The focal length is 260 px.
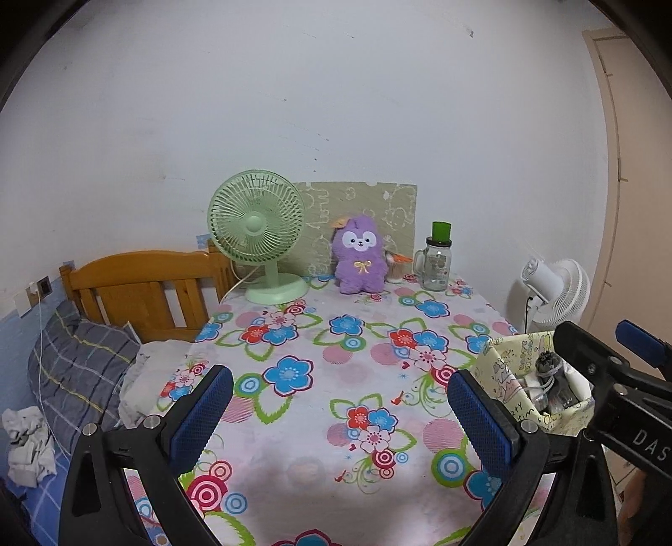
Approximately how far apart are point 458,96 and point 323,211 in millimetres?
589

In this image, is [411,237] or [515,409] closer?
[515,409]

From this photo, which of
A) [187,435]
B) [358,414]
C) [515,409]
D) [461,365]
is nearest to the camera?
[187,435]

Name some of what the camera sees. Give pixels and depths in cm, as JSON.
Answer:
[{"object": "bench", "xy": [319, 475], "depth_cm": 24.2}, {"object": "pale green patterned board", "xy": [357, 206], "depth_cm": 72.4}]

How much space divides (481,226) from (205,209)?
0.896 m

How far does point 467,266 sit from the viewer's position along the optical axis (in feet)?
2.686

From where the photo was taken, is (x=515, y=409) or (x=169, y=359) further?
(x=169, y=359)

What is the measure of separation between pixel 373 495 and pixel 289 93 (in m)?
0.881

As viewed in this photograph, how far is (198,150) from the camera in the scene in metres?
0.611

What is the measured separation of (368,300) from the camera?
25.31 inches

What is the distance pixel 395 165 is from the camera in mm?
676

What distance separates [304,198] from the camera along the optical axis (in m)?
0.706

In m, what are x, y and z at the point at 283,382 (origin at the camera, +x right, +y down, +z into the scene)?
(-0.087, 0.141, 0.387)

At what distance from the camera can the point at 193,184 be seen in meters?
0.652

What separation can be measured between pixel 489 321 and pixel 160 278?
0.991 m

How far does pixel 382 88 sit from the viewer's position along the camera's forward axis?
57.0cm

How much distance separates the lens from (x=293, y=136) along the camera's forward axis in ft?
2.051

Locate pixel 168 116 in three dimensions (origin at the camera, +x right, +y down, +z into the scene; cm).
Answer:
(-54.2, -56.3, 54.3)
